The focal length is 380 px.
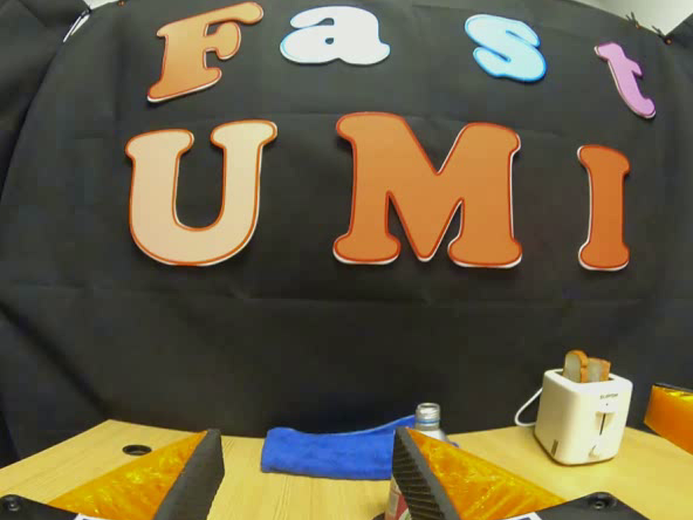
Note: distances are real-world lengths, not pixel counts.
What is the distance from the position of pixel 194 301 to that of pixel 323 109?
0.499 m

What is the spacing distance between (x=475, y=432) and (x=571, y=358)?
265 millimetres

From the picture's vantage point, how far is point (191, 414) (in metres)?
0.660

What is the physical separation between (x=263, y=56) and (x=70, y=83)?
1.699 feet

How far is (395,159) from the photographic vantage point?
2.189 ft

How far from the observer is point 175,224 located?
670 mm

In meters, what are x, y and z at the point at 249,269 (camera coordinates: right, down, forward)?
(-0.177, 0.020, 0.671)

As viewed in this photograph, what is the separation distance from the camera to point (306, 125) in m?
0.689

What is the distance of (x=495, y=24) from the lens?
28.81 inches

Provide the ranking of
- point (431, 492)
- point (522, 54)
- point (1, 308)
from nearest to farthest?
point (431, 492) < point (1, 308) < point (522, 54)

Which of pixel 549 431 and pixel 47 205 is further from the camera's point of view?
pixel 47 205

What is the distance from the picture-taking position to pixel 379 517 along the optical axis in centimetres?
38.3

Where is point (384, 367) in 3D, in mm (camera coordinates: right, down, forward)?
(74, 224, 668)

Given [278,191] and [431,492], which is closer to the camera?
[431,492]

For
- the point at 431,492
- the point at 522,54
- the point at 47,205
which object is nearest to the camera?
the point at 431,492

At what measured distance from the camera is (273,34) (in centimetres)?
72.4

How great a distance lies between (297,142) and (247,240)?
236 millimetres

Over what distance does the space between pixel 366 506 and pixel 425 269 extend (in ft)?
1.495

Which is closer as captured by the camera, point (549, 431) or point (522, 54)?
point (549, 431)

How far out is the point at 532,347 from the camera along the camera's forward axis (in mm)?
666

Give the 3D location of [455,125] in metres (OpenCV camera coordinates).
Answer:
(0.226, -0.305, 0.691)

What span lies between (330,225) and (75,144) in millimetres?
639

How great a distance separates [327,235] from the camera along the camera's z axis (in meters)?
0.672
